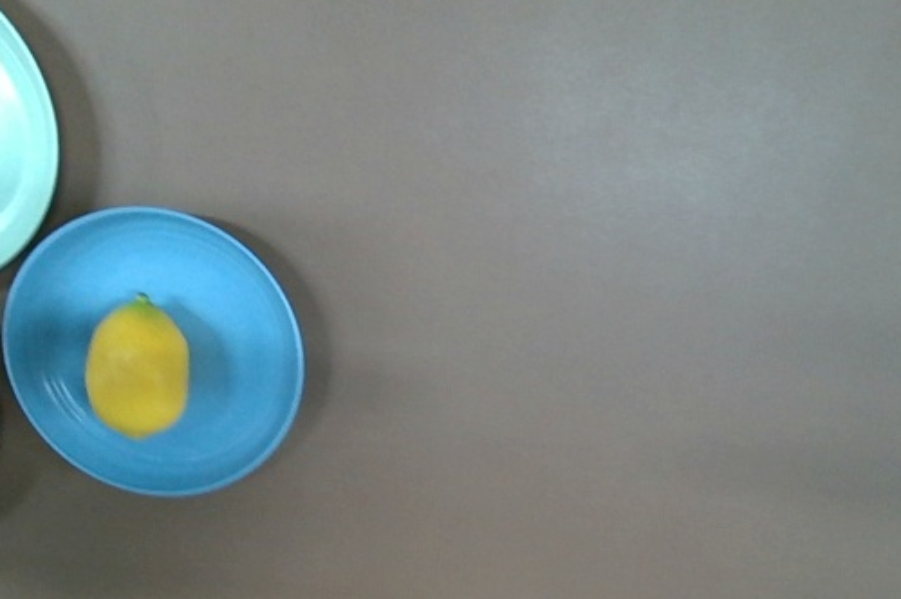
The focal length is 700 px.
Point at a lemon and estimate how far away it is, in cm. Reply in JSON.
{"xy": [139, 367], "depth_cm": 42.4}
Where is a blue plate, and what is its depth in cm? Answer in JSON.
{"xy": [237, 298], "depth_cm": 46.4}
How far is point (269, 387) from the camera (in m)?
0.477
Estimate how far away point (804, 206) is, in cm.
46.2
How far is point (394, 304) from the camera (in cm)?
47.8
